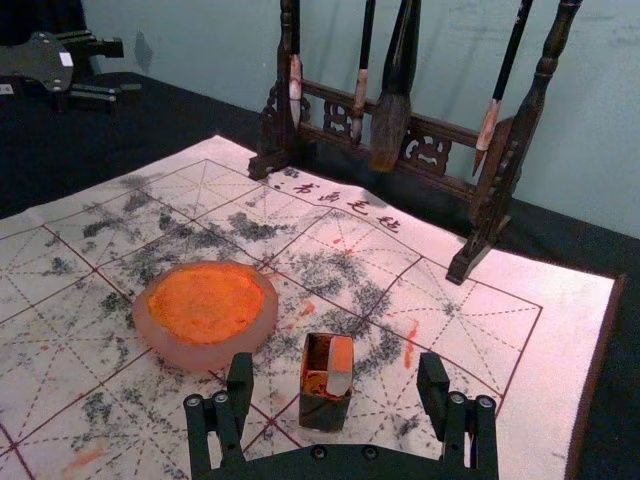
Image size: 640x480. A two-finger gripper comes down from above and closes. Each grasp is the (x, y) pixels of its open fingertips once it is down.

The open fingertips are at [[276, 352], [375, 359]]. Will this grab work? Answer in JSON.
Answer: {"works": true}

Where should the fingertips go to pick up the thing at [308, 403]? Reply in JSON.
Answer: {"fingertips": [[323, 305], [330, 454]]}

